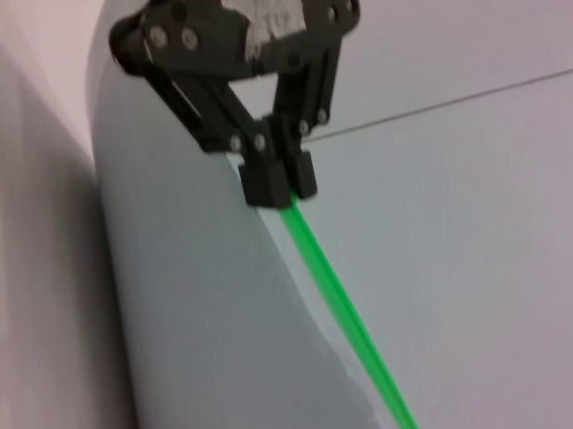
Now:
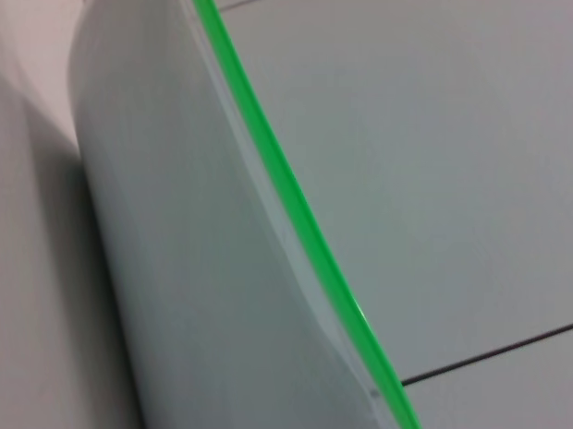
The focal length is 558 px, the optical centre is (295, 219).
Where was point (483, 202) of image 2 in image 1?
[544, 378]
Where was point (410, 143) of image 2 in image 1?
[463, 304]
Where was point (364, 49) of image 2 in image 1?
[415, 199]
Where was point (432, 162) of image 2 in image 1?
[487, 328]
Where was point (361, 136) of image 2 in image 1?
[411, 291]
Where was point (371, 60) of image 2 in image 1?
[422, 211]
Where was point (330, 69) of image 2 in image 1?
[380, 218]
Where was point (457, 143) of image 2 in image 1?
[514, 308]
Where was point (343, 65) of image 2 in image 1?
[393, 214]
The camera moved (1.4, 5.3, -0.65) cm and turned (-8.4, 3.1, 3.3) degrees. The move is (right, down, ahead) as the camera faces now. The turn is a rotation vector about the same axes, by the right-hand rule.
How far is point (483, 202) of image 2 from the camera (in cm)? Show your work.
Same point in image 1: (544, 378)
Lens distortion: small
Without the rotation = (544, 378) rotated by (8.4, -3.1, -3.3) degrees = (508, 277)
Parallax in y = 277 − 202 = 75 px
Pixels from centre = 277 − 219 = 58 px
Depth = (focal length × move down − pixels from centre × move ahead) ÷ parallax = (558 × 5.3 − 58 × (-0.65)) ÷ 75 = (2957.4 − (-37.7)) ÷ 75 = 2995.1 ÷ 75 = 39.9 cm
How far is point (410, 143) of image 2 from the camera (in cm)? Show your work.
Same point in image 1: (463, 304)
Lens distortion: small
Without the rotation = (463, 304) rotated by (8.4, -3.1, -3.3) degrees = (431, 212)
Parallax in y = 212 − 143 = 69 px
Pixels from centre = 212 − 219 = -7 px
Depth = (focal length × move down − pixels from centre × move ahead) ÷ parallax = (558 × 5.3 − (-7) × (-0.65)) ÷ 69 = (2957.4 − 4.55) ÷ 69 = 2952.85 ÷ 69 = 42.8 cm
